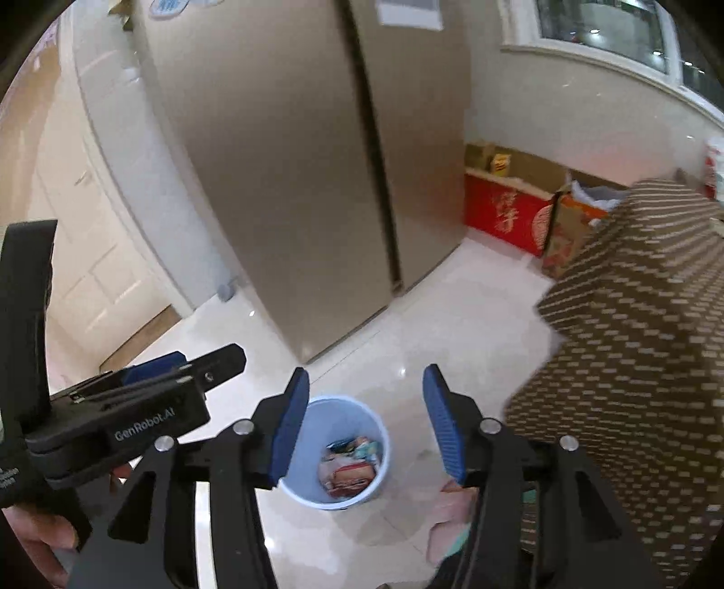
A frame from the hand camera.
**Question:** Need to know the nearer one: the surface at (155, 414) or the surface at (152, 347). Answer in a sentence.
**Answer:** The surface at (155, 414) is closer.

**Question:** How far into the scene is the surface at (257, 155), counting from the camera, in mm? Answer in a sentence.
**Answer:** It's about 474 mm away.

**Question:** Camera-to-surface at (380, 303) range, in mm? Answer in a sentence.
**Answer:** The surface at (380, 303) sits about 977 mm away.

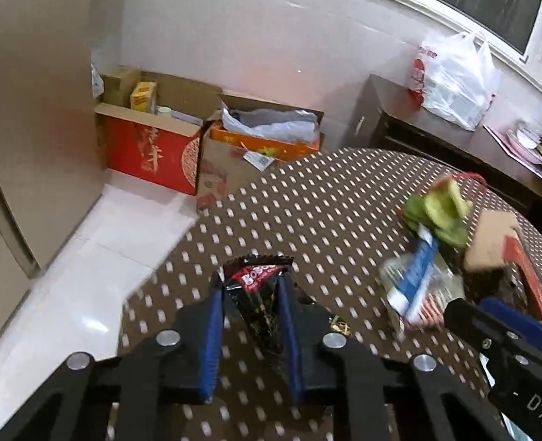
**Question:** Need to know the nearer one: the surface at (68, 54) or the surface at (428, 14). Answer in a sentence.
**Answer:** The surface at (68, 54) is closer.

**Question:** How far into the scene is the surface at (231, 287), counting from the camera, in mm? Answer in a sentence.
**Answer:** It's about 113 mm away.

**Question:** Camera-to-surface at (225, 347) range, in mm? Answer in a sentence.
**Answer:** The surface at (225, 347) sits about 139 mm away.

